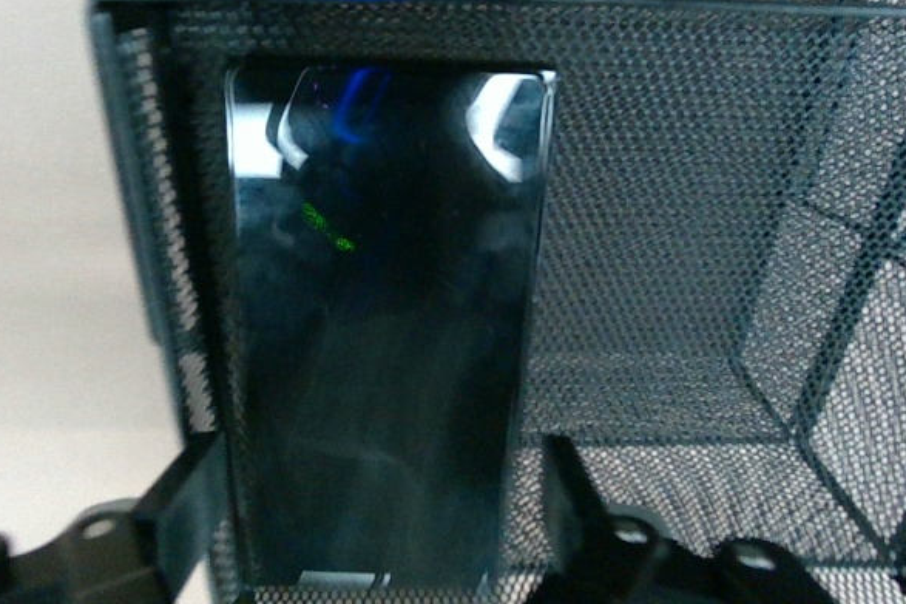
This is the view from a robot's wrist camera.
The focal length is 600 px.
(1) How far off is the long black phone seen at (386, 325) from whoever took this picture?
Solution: 15.3 cm
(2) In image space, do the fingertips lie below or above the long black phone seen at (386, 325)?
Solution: below
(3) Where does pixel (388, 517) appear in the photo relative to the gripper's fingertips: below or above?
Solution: below
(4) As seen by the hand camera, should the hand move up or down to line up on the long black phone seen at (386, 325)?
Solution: up
